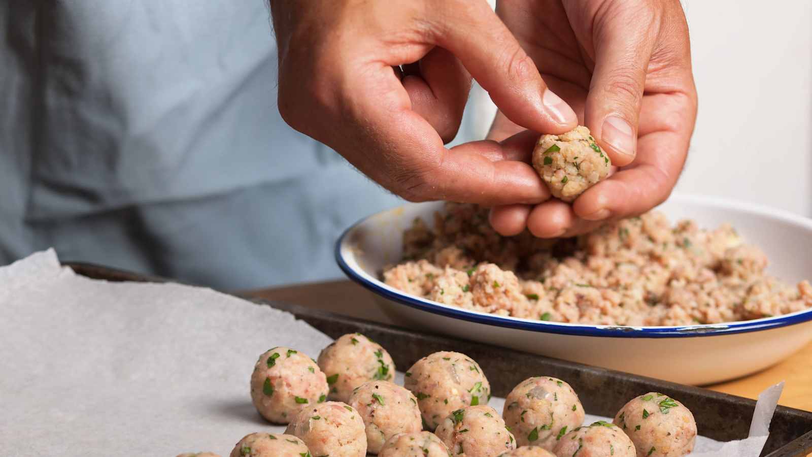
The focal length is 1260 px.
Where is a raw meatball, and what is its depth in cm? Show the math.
Pixel: (446, 385)
Endpoints: (406, 388), (485, 378)
Size in pixels = √((485 - 406)² + (388 - 378)²) = 80 px
Physical size ≈ 3.1 cm
Depth = focal length · physical size / size in pixels = 1260 · 3.1 / 80 = 48.8 cm
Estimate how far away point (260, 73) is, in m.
0.705
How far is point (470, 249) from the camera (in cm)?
59.7
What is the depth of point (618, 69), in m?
0.547
